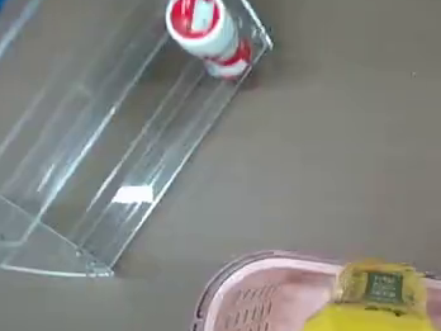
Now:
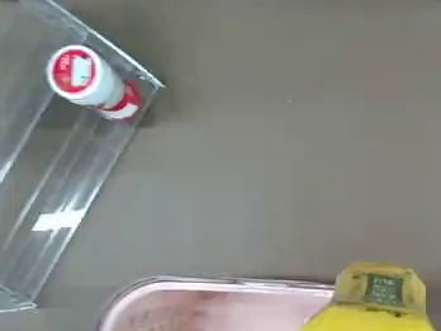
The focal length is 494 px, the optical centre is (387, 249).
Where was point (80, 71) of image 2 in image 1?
[202, 15]
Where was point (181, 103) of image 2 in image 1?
[289, 67]
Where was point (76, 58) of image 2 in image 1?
[199, 1]
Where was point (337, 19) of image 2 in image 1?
out of view
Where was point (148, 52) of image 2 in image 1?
[258, 9]
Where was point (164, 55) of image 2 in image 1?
[274, 13]
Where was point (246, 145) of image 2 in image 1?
[354, 118]
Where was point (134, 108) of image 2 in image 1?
[244, 66]
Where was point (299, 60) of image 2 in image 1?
[420, 31]
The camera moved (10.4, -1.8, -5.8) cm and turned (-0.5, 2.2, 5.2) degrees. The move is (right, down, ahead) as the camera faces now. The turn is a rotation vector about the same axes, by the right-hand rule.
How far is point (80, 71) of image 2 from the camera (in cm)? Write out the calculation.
Same point in image 1: (202, 15)
Lens distortion: small
Corrected for the turn = (202, 15) rotated by (0.5, -2.2, -5.2) degrees = (158, 25)
Parallax in x = 158 - 80 = 78 px
Pixels from centre = 158 - 387 = -229 px
Depth = (focal length * move right - pixels from centre * move ahead) / parallax = (494 * 10.4 - (-229) * (-5.8)) / 78 = (5137.6 - 1328.2) / 78 = 3809.4 / 78 = 48.8 cm
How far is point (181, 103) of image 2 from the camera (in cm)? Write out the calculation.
Same point in image 1: (289, 67)
Lens distortion: small
Corrected for the turn = (289, 67) rotated by (0.5, -2.2, -5.2) degrees = (252, 71)
Parallax in x = 252 - 181 = 71 px
Pixels from centre = 252 - 387 = -135 px
Depth = (focal length * move right - pixels from centre * move ahead) / parallax = (494 * 10.4 - (-135) * (-5.8)) / 71 = (5137.6 - 783) / 71 = 4354.6 / 71 = 61.3 cm
